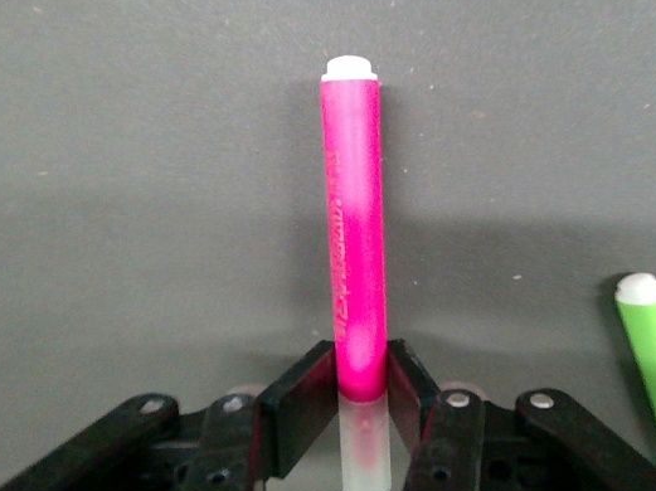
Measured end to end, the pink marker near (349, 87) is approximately 0.09 meters.
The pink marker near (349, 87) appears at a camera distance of 0.12 meters.
